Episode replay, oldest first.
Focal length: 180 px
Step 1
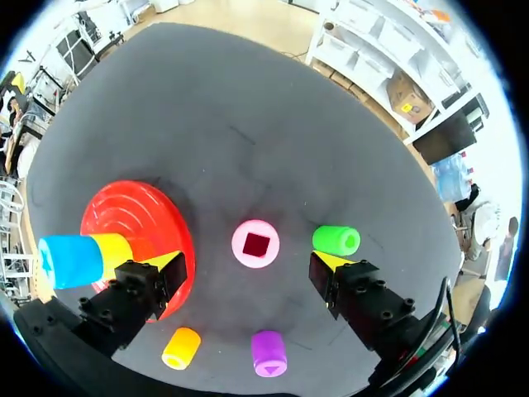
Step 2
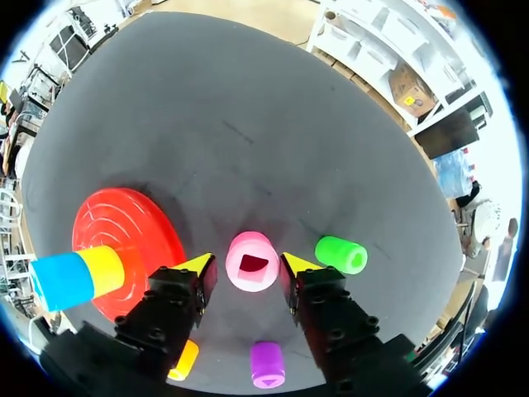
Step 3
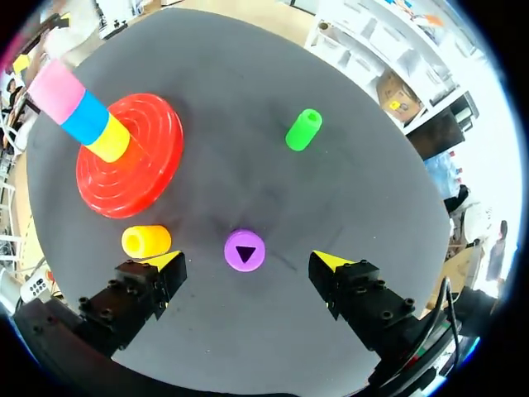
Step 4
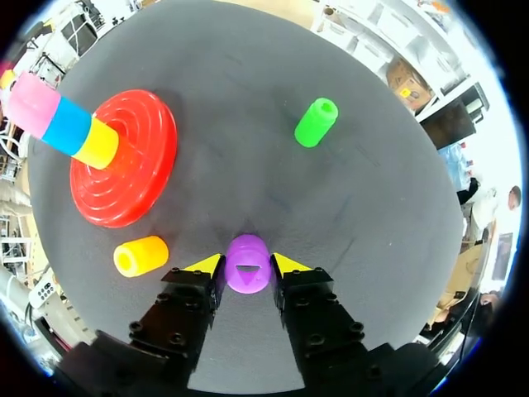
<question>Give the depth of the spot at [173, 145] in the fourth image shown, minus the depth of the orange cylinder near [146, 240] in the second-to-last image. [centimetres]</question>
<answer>3.9</answer>
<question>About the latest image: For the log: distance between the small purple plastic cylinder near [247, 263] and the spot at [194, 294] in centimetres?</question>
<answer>3.4</answer>
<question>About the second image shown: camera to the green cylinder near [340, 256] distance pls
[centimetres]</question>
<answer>11.4</answer>
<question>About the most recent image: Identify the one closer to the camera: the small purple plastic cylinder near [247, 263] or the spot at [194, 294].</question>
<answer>spot at [194, 294]</answer>
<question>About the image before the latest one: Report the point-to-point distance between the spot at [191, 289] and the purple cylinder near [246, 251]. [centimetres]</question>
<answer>9.2</answer>
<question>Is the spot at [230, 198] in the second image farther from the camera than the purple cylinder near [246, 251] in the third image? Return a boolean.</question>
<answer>true</answer>
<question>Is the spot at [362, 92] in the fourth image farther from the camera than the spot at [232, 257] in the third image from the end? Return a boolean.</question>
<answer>true</answer>
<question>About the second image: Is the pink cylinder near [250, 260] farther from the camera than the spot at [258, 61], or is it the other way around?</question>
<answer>spot at [258, 61]</answer>
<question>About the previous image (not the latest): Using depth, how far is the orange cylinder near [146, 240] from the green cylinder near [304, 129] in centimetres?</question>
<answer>18.0</answer>
